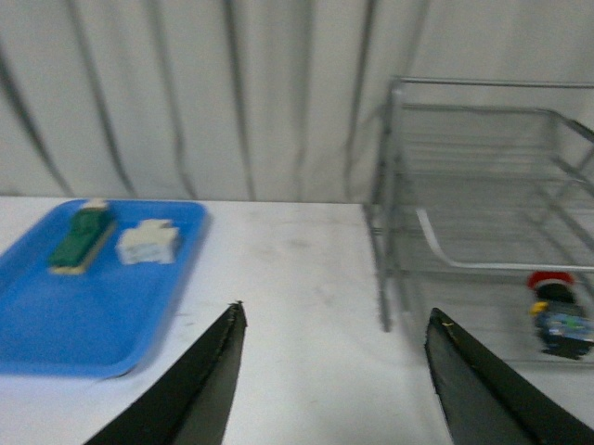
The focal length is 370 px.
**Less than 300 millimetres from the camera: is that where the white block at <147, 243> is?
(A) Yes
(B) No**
(B) No

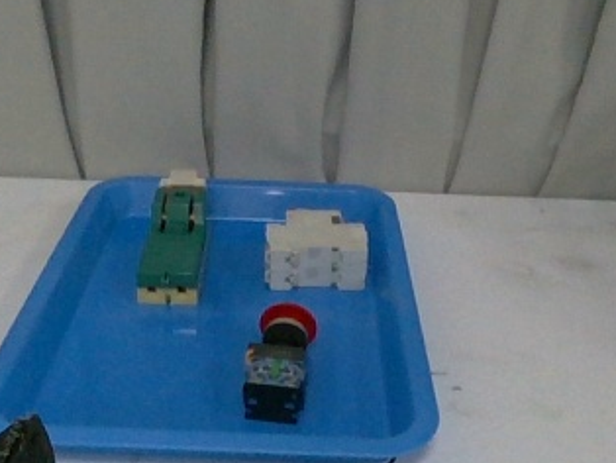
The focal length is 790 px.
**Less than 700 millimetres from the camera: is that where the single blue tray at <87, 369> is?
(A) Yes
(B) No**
(A) Yes

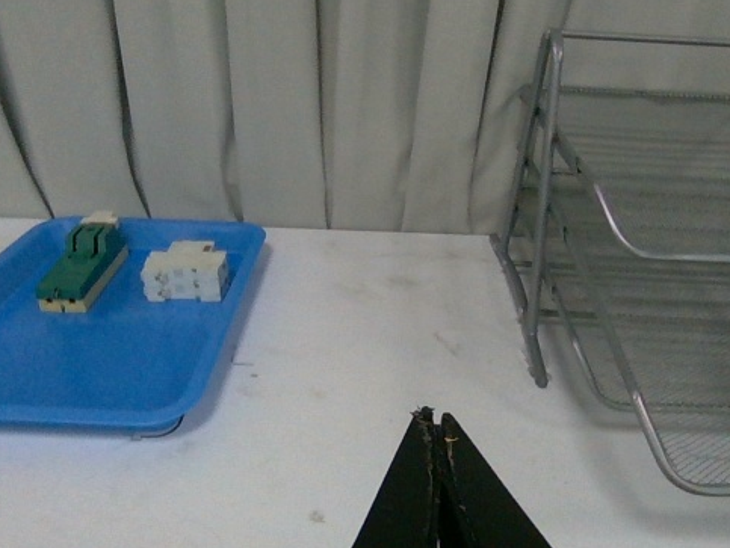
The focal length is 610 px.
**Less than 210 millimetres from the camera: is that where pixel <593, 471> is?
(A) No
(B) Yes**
(A) No

